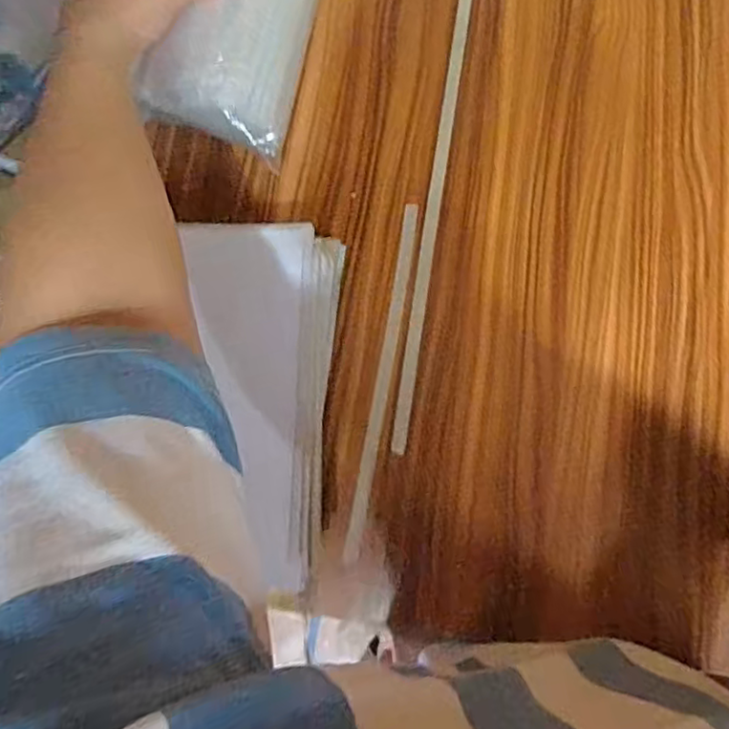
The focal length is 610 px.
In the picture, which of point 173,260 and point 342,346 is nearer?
point 173,260

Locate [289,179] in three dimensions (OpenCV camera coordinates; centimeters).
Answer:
(-7.0, -18.1, 57.9)

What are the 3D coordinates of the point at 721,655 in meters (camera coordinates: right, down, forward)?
(0.306, 0.240, 0.543)

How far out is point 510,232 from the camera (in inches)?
21.95

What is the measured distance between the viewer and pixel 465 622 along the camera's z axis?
0.564 m

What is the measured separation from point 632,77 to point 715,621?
500 mm

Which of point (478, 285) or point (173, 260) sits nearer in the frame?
point (173, 260)

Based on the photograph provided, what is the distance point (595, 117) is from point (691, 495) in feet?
1.182

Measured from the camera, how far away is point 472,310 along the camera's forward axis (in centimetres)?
56.4

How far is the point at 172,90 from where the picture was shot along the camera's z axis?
50.1cm

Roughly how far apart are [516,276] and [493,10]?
27.7 cm

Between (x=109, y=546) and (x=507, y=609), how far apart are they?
0.415 meters

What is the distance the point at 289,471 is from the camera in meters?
0.508

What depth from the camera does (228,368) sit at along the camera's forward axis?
51.5 cm

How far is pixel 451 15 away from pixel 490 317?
0.310 m

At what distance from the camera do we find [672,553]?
0.547 m

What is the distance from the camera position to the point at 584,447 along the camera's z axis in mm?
554

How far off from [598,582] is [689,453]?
0.136 m

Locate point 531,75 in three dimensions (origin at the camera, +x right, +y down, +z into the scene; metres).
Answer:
(0.167, -0.289, 0.552)

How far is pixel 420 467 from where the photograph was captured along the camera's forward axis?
0.575 meters
